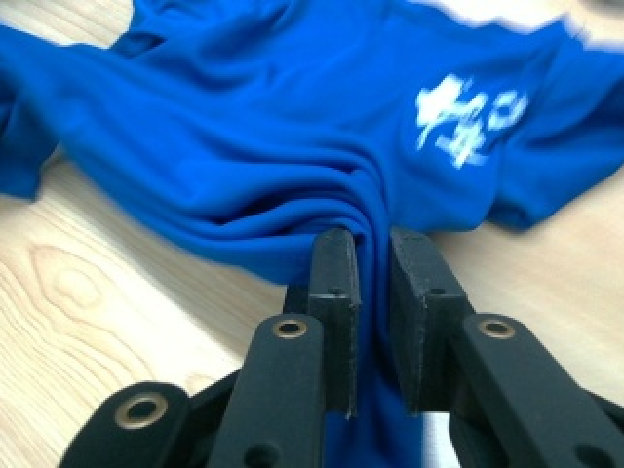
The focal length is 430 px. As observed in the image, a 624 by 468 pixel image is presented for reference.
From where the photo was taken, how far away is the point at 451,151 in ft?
0.663

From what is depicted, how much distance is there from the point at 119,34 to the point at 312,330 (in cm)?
29.7

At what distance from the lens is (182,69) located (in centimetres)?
25.3

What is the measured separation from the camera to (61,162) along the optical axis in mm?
224

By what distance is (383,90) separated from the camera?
24.2 cm

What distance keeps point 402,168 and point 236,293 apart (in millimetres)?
97

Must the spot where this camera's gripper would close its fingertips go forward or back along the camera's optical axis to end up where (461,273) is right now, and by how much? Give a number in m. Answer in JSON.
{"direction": "forward", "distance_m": 0.071}

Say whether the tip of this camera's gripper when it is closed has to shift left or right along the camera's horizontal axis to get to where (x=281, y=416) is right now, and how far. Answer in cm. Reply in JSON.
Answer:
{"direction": "left", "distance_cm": 1.8}

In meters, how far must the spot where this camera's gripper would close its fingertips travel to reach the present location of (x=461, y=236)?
0.098

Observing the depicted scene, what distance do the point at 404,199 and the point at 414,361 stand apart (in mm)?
124

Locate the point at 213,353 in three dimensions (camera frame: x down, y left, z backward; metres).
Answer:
(0.047, 0.038, -0.167)

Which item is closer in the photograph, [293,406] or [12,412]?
[293,406]

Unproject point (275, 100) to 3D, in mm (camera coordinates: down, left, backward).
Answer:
(-74, 20, -236)

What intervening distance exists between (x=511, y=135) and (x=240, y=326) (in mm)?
161

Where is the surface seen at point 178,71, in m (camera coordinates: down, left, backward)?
(-0.096, 0.079, -0.254)

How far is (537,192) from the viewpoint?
0.640ft

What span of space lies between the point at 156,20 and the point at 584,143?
10.48 inches

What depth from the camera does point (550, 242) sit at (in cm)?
18.9

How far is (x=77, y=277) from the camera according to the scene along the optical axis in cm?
18.7

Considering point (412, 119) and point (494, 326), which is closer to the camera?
point (494, 326)

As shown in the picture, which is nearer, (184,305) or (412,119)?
(184,305)

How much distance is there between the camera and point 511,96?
22.1 cm

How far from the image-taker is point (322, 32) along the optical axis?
279 mm

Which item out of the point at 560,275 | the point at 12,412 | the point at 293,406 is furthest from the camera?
the point at 560,275

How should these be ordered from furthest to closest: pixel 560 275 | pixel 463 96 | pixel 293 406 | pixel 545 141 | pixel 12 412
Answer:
1. pixel 463 96
2. pixel 545 141
3. pixel 560 275
4. pixel 12 412
5. pixel 293 406

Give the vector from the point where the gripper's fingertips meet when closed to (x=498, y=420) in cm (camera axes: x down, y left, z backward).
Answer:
(1.8, -1.0, 5.8)

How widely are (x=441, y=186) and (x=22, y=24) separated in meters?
0.307
